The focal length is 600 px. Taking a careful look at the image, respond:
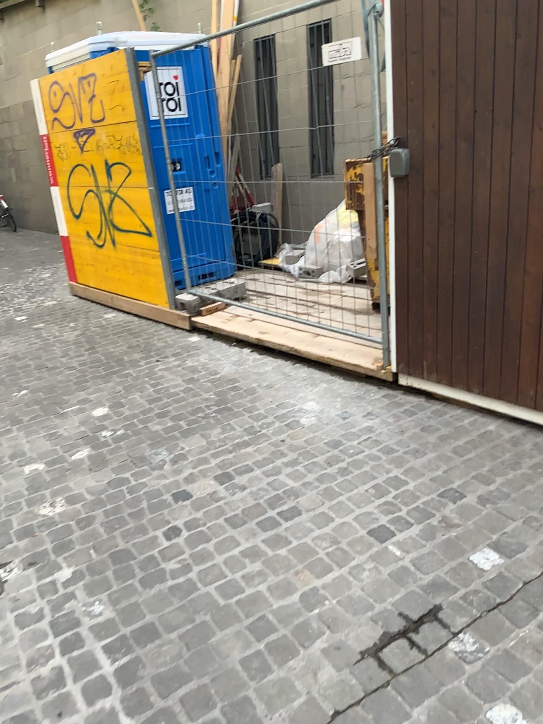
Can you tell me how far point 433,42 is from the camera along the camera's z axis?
107 inches

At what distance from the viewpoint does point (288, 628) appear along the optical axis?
1924 millimetres

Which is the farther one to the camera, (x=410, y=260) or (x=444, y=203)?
(x=410, y=260)

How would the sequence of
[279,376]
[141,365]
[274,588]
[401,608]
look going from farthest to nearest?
[141,365] → [279,376] → [274,588] → [401,608]

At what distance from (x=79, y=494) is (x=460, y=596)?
1.72 m

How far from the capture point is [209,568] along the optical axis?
7.32ft

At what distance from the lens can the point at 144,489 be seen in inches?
109

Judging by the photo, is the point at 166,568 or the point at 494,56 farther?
the point at 494,56

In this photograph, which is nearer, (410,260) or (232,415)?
(410,260)

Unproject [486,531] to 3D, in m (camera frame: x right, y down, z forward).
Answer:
(0.81, 0.67, 2.26)

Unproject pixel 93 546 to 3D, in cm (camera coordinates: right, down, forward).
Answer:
(-71, 77, 242)

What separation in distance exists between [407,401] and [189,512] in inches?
55.2

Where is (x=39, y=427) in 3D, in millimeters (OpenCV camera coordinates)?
(-1349, 427, 3523)

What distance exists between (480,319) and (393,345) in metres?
0.60

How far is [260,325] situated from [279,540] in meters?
2.32

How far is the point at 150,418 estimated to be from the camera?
3498 mm

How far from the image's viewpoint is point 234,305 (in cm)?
498

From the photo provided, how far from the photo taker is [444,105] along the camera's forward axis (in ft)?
9.04

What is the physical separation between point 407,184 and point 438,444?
51.1 inches

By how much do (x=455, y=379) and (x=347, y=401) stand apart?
0.60 metres

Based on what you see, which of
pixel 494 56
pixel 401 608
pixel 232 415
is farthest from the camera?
pixel 232 415

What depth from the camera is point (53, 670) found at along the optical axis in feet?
6.14

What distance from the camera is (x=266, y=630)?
1922 mm
